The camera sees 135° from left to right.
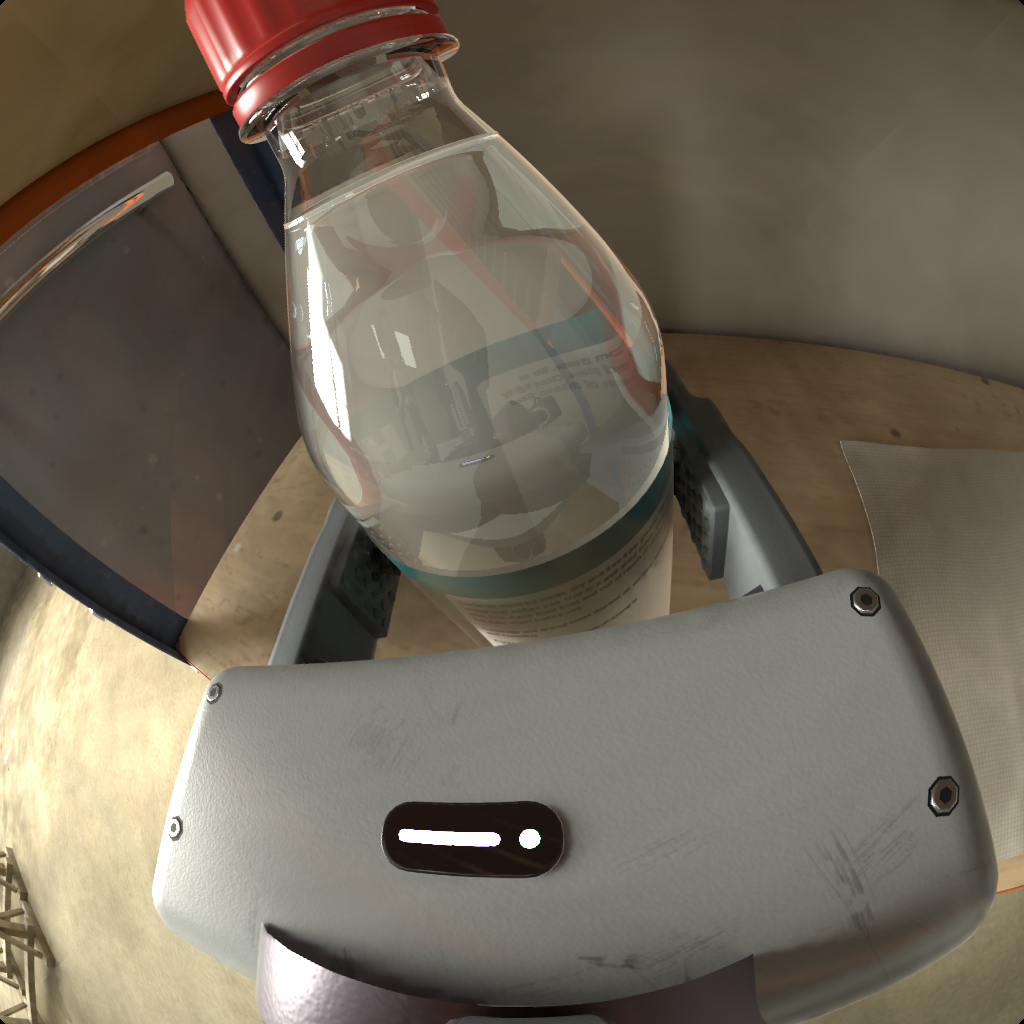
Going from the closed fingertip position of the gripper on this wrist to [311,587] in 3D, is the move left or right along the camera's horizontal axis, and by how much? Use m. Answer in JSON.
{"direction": "left", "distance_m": 0.047}

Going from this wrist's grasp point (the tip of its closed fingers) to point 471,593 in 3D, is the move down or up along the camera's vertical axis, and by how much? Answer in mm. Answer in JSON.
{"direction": "down", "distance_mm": 50}

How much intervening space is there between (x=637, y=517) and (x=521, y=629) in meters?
0.037

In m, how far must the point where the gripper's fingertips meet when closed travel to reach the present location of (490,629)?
0.076

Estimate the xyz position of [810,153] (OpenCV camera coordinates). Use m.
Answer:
(0.228, -0.273, 0.193)

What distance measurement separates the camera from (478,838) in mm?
33

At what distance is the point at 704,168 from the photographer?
244mm

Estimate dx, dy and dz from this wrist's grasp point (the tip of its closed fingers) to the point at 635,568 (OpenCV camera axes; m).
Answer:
(0.024, 0.047, -0.051)

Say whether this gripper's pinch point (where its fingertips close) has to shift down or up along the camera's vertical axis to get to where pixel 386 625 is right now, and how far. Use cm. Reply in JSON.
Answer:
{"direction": "down", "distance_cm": 6.2}

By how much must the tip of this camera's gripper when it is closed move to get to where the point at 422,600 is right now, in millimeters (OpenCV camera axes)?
(-63, 94, 143)

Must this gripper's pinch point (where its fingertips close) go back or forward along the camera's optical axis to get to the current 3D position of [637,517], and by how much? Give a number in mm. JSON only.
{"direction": "back", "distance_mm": 64}

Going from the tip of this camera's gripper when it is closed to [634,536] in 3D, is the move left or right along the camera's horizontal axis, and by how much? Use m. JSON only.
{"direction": "right", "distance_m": 0.021}

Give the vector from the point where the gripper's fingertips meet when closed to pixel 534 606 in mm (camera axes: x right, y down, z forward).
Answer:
(2, 54, -56)

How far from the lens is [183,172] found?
332mm

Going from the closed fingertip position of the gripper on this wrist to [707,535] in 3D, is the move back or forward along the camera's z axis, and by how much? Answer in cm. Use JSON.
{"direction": "back", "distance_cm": 6.2}

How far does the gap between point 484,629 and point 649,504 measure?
1.91 inches

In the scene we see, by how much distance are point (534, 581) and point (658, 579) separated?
0.151 feet

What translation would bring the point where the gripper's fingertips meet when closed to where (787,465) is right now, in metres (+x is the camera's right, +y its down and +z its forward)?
(0.191, 0.002, 0.120)

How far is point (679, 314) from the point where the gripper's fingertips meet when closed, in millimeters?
320

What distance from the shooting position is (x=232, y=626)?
322mm
